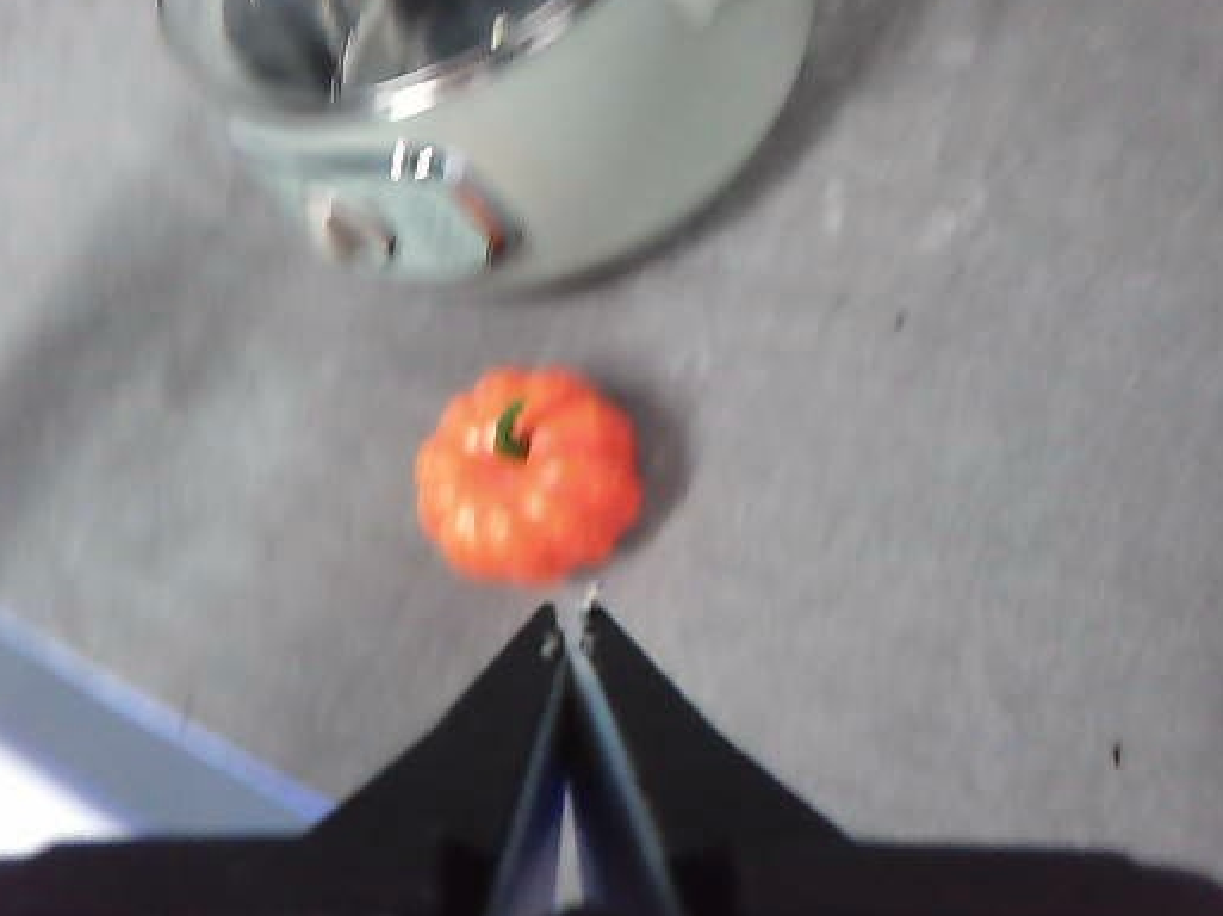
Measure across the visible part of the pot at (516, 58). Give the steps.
Physical span ≈ 23.5 cm
Edges: (189, 71), (799, 71)
Span in the image = 799 - 189 = 610 px
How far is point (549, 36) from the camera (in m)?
0.339
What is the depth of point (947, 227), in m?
0.408
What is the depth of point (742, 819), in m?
0.082
